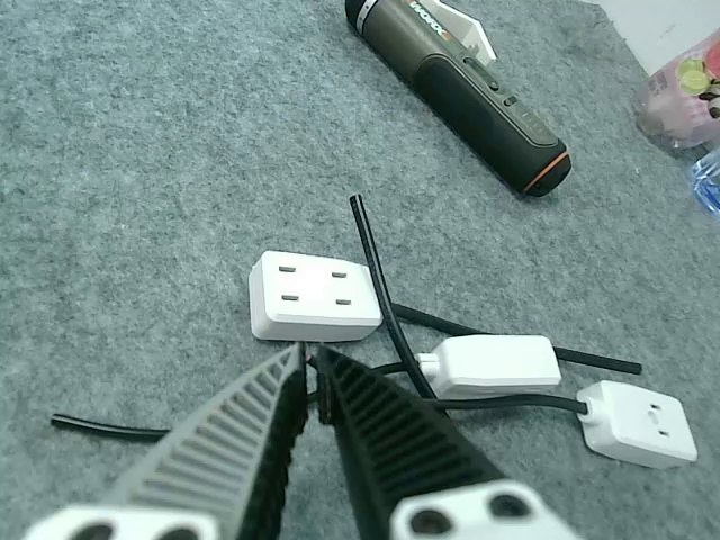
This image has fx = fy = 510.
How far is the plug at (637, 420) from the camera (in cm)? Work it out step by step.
True size ~ 3.2 cm
Endpoints: (628, 462), (645, 390)
Apparent size = sqrt((645 - 628)**2 + (462 - 390)**2) = 74 px
Distance = focal length * true size / apparent size = 510 * 3.2 / 74 = 22.1 cm
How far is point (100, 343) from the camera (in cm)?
16.8
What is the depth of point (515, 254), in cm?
26.9
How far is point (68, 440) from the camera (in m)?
0.150
